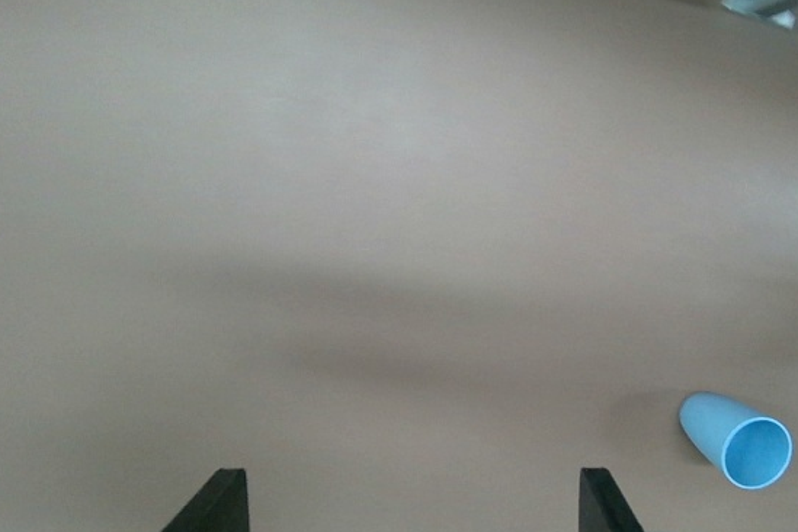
What width must the gripper clear to close on the blue cup?
6.9 centimeters

For this image, determine the depth of the blue cup.
59.7 centimeters

Guess the length of the blue cup.
12.0 centimeters

